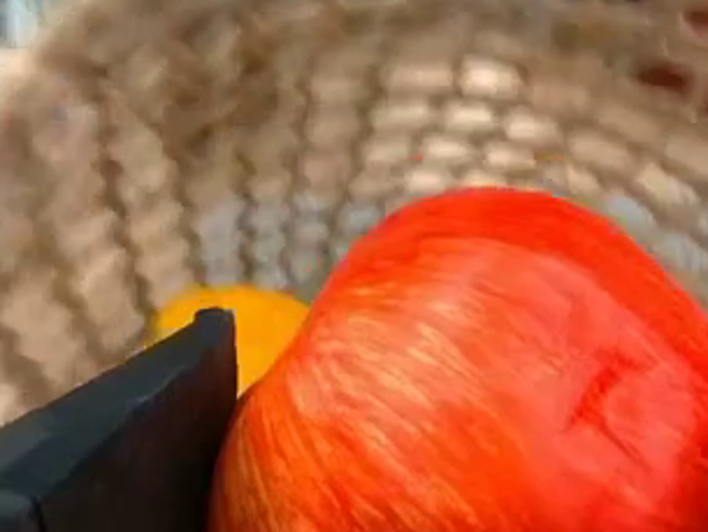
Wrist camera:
What is the depth value of pixel (539, 156)? Reply in plain English.
I'd say 25.5 centimetres.

Say the depth of pixel (609, 468). Reply in plain English.
Around 7.8 centimetres.

Which is the closer of the two, pixel (8, 105) or pixel (384, 370)? Reply in plain English.
Should be pixel (384, 370).

